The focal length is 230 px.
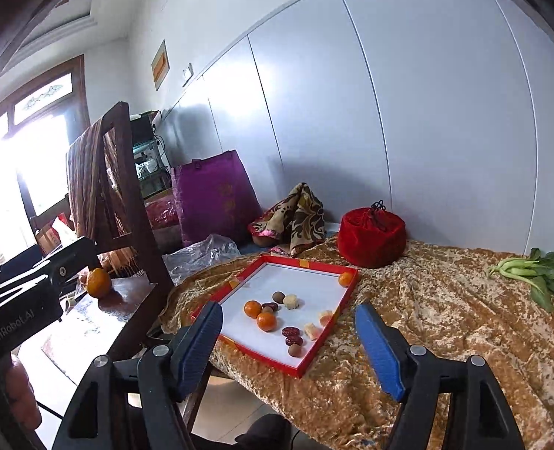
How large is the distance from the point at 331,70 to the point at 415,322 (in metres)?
0.623

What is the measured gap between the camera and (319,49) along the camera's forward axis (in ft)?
1.592

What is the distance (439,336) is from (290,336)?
0.254m

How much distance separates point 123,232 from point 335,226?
635mm

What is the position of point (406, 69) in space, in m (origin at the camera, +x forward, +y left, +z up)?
(0.364, -0.283, 0.363)

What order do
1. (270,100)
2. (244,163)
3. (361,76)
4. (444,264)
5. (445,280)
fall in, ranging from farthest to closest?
(244,163) > (270,100) > (361,76) > (444,264) > (445,280)

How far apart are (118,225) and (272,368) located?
1.774 feet

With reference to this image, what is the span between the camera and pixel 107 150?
1.674 feet

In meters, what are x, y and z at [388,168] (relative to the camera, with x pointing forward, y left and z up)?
(0.519, -0.282, 0.148)

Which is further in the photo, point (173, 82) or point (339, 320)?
point (173, 82)

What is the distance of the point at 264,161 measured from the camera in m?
0.858

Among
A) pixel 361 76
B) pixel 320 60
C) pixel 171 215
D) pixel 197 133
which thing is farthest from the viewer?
pixel 197 133

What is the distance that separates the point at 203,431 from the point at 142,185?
138.7cm

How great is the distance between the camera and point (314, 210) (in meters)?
0.663

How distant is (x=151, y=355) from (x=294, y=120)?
2.371 ft

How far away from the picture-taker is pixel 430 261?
16.30 inches

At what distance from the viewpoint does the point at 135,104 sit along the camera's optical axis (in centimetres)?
195.1

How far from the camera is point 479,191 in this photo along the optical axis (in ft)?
1.169

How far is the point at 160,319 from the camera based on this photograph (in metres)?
0.476

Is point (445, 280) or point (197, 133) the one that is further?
point (197, 133)

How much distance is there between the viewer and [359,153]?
563 mm

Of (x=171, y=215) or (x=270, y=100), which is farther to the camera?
(x=171, y=215)

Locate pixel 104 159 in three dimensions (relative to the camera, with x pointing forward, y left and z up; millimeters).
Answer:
(479, 479, 193)
